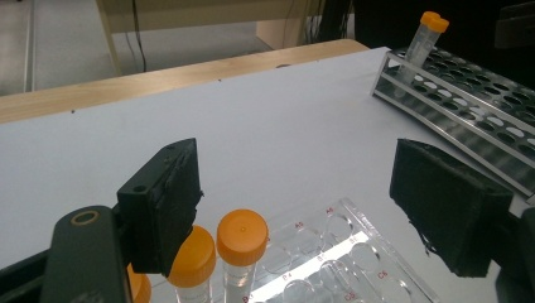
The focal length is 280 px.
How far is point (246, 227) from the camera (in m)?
0.11
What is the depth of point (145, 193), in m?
0.06
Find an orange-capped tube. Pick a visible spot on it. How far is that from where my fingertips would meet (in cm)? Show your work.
Where the fingertips would meet: pixel (291, 156), depth ≈ 11.2 cm
Orange-capped tube: pixel (242, 229), depth ≈ 11.0 cm
Ahead = object depth - fingertip depth = 11.0 - 11.2 = -0.2 cm
Right of the fingertips ≈ -2.0 cm
Down from the fingertips ≈ 2.9 cm
Straight-line distance = √(ahead² + right² + down²) = √((-0.2)² + (-2.0)² + 2.9²) = 3.5 cm
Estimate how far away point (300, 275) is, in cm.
15.2
